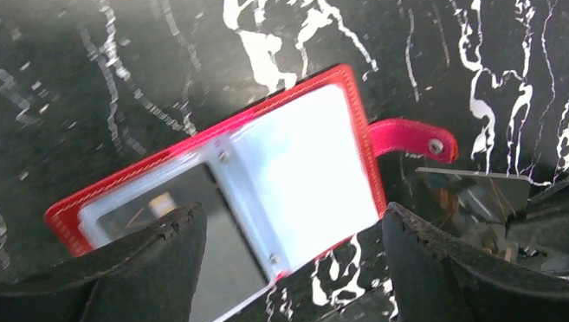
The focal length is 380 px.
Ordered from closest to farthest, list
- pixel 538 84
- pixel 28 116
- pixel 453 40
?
pixel 28 116 < pixel 453 40 < pixel 538 84

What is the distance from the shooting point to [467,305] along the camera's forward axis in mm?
74

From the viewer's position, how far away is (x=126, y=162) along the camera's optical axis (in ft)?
0.561

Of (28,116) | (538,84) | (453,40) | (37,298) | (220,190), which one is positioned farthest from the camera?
(538,84)

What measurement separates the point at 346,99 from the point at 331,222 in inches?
2.81

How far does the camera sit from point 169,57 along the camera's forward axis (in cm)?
16.4

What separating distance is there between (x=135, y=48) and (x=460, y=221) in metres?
0.185

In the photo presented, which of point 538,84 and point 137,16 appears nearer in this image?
point 137,16

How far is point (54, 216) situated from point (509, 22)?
0.929 feet

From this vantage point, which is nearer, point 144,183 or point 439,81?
point 144,183

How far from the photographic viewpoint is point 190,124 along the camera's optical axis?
177 mm

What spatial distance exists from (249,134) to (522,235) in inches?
5.80

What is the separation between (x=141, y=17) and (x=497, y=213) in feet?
0.631

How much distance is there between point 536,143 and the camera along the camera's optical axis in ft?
0.969

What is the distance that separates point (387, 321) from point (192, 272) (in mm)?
216

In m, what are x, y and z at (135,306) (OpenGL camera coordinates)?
(-0.034, -0.034, -0.087)

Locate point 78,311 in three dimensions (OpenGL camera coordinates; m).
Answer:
(-0.035, -0.026, -0.065)

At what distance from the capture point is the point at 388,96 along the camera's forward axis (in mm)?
219

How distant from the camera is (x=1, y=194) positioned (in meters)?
0.155

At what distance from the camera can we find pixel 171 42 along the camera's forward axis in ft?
0.532

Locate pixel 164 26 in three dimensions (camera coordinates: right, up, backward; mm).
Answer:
(-50, 56, -159)

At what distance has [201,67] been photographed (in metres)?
0.170

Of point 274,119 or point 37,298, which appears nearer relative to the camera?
point 37,298
